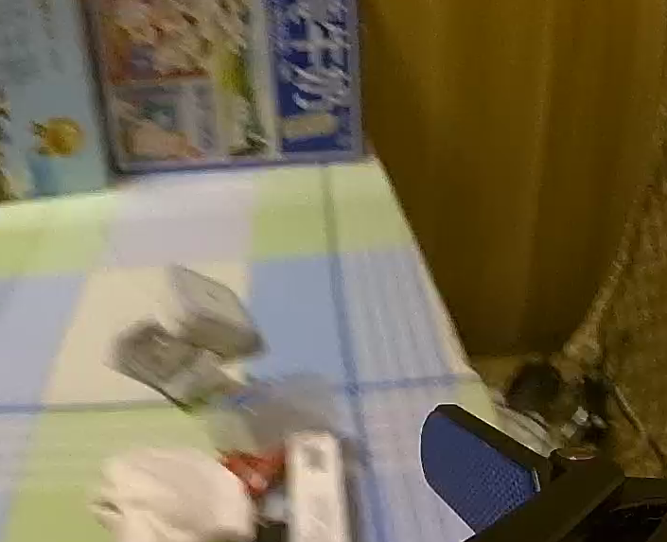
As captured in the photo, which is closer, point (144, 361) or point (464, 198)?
point (144, 361)

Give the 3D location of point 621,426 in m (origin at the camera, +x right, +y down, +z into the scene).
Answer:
(0.377, 0.197, 0.848)

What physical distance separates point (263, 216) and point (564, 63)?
479 mm

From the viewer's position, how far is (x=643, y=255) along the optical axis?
905mm

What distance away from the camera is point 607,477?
8.7cm

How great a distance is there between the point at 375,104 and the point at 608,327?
45.0cm

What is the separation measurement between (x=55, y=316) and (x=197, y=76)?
0.31 m

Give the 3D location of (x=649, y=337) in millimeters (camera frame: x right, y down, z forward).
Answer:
(433, 91, 892)

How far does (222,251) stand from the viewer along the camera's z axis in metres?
0.64

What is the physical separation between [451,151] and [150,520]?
27.26 inches

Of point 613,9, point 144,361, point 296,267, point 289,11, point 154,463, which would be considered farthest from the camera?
point 613,9

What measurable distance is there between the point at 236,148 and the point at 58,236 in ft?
0.72

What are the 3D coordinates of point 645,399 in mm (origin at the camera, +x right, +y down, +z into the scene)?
(434, 175, 896)

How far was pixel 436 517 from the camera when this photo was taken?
1.301ft

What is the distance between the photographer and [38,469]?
42.2cm

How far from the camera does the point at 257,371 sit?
50.8 cm

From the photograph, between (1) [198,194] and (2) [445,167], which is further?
(2) [445,167]

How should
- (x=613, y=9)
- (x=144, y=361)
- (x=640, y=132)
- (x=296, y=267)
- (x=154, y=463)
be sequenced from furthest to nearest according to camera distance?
(x=640, y=132) > (x=613, y=9) > (x=296, y=267) > (x=144, y=361) > (x=154, y=463)

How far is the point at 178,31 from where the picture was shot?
69.3 centimetres

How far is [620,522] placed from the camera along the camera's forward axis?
84mm

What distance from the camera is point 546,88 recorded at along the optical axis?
897 millimetres

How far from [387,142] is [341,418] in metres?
0.50

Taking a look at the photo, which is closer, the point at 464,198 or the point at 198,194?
the point at 198,194
